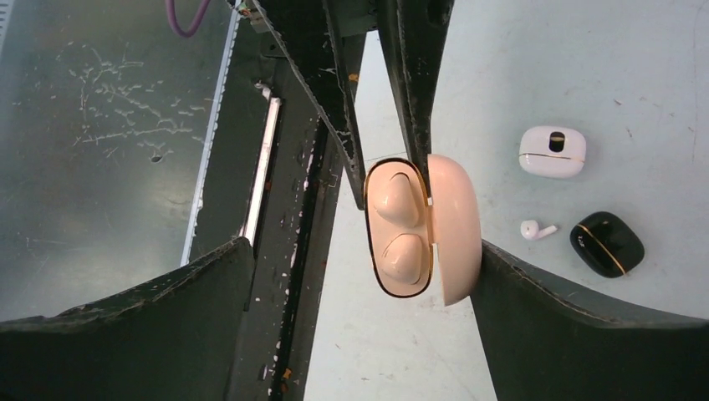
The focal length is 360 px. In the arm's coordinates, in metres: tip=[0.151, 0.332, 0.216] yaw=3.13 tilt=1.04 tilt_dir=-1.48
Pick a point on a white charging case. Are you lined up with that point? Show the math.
White charging case: pixel (553, 145)
Where the gripper would land if lowered straight down: (397, 250)
Error right in the picture ~ 0.140 m
Error up in the picture ~ 0.089 m
Picture right, in the arm's axes = (cos(yaw), sin(yaw)) = (cos(3.13), sin(3.13)) = (-1.000, 0.012)
Picture up, in the arm's axes = (-sin(yaw), cos(yaw)) = (-0.012, -1.000)
Move = error right * picture right + error up * picture up = 0.140 * (-1.000, 0.012) + 0.089 * (-0.012, -1.000) = (-0.141, -0.087) m
Target = tip + move = (0.151, 0.332) + (-0.141, -0.087) = (0.010, 0.245) m
Length of the move = sqrt((-0.141)**2 + (-0.087)**2) = 0.166 m
Lined up (within 0.02 m)? 0.166 >= 0.02, so no
